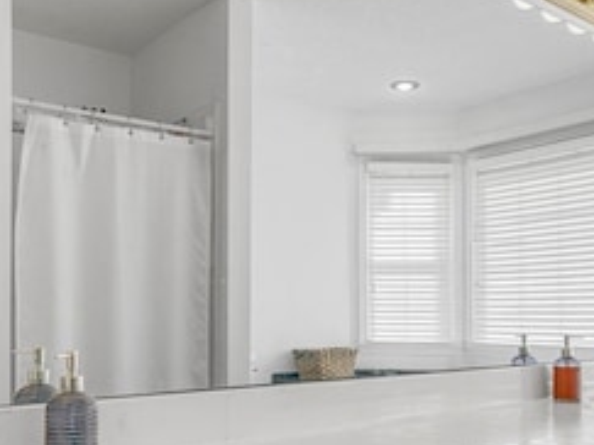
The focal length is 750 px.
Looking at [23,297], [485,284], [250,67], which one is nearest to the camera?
[23,297]

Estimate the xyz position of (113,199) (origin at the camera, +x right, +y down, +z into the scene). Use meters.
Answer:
(-0.32, -0.03, 1.35)

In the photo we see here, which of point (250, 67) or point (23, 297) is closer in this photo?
point (23, 297)

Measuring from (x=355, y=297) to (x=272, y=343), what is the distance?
0.80 ft

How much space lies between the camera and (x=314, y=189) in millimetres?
1644

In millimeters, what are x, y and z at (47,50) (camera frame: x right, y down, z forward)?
(-413, -279, 1313)

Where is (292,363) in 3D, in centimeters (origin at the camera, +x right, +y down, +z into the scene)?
(-1, 30, 156)

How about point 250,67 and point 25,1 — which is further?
point 250,67

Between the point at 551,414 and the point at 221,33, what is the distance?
1200 mm

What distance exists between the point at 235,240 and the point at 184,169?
6.8 inches

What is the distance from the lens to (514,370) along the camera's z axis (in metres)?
2.01

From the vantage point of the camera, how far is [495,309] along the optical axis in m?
1.96

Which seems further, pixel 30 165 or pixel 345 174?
pixel 345 174

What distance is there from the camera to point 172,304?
1.39 metres

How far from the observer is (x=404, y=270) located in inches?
70.1

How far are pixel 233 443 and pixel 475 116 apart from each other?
106 cm

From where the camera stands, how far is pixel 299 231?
1.61m

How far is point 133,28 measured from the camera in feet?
4.56

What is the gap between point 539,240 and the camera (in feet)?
6.82

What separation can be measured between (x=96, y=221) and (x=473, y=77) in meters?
1.11

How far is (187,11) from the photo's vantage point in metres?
1.47

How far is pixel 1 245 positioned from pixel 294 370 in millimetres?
640

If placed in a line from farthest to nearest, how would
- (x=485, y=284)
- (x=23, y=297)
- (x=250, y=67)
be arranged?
(x=485, y=284)
(x=250, y=67)
(x=23, y=297)
